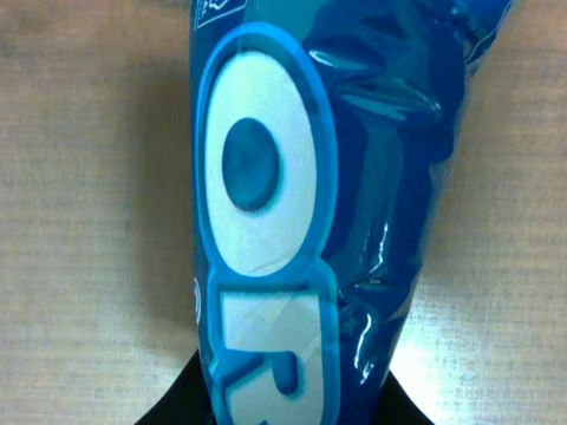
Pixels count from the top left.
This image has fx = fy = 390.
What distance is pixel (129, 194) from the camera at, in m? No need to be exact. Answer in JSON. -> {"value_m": 0.09}
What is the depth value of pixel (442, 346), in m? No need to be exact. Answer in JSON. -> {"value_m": 0.10}
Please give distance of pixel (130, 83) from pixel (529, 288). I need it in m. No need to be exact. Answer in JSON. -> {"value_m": 0.11}
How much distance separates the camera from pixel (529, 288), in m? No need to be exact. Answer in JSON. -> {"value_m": 0.09}
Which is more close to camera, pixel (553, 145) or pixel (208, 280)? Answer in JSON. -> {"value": "pixel (208, 280)"}
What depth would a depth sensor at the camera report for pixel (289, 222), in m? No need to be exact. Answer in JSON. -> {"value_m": 0.05}
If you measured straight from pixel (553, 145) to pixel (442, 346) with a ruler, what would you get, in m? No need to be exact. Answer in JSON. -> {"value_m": 0.06}
